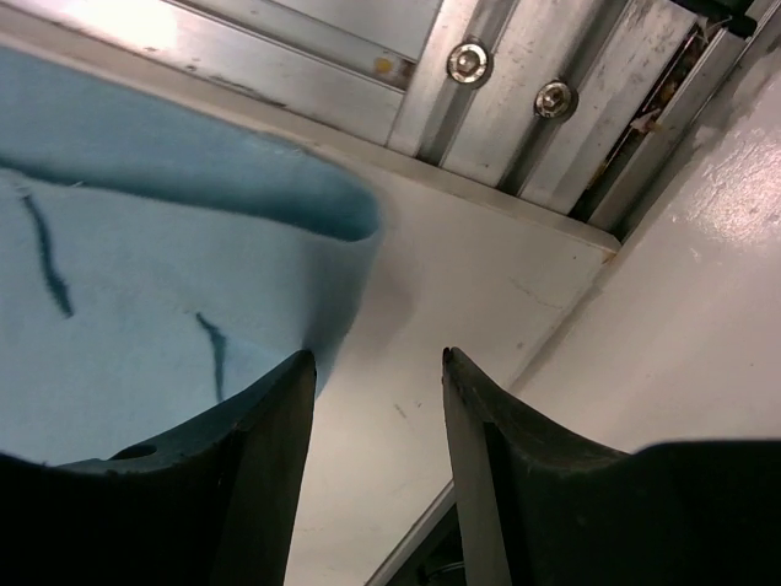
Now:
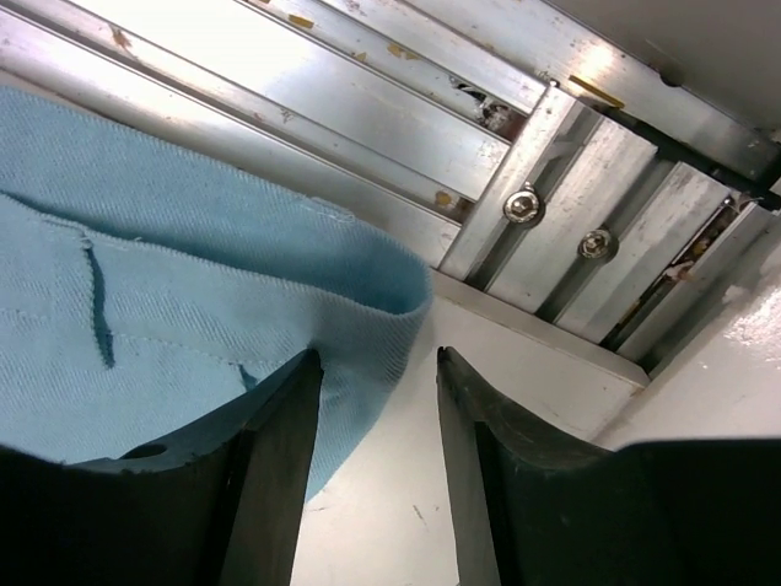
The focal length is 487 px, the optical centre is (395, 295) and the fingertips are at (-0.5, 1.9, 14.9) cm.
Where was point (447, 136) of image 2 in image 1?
out of view
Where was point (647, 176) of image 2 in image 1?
[607, 9]
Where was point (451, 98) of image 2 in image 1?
out of view
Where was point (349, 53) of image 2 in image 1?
out of view
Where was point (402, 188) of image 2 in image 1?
[338, 58]
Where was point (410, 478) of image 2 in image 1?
[390, 378]
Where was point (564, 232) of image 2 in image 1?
[516, 88]
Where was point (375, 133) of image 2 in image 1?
out of view
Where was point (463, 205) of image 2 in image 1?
[405, 70]
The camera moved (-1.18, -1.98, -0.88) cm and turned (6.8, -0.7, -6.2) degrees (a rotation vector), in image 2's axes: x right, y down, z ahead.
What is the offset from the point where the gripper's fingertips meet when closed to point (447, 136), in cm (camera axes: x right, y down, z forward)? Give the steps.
In image 1: out of view, so can't triangulate
Depth ≈ 14.8 cm
Right of the camera = (x - centre x) * depth / focal length = (447 - 395) * 14.8 / 487 = 1.6 cm
Down from the camera = (y - centre y) * depth / focal length = (136 - 295) * 14.8 / 487 = -4.8 cm
Offset = (right, down, depth) - fingertips = (1.6, -4.8, 14.8) - (-0.5, 1.9, 14.9) = (2.1, -6.7, -0.1) cm
Is that point where the fingertips would close? no
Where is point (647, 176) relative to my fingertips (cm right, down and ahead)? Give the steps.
In image 1: (607, 9)
Lens distortion: small
Without the rotation = (607, 9) rotated by (-6.8, 0.7, 6.2) degrees = (627, 104)
Disparity in y = 104 - 176 = -72 px
Pixels from centre = 104 - 295 = -191 px
Depth = (focal length * move down - pixels from centre * move ahead) / disparity = (487 * (-1.98) - (-191) * (-0.88)) / (-72) = (-964.26 - 168.08) / (-72) = -1132.34 / (-72) = 15.7 cm
Right of the camera = (x - centre x) * depth / focal length = (647 - 395) * 15.7 / 487 = 8.1 cm
Down from the camera = (y - centre y) * depth / focal length = (176 - 295) * 15.7 / 487 = -3.8 cm
Offset = (right, down, depth) - fingertips = (8.1, -3.8, 15.7) - (-0.5, 1.9, 14.9) = (8.6, -5.7, 0.8) cm
Is that point where the fingertips would close? no
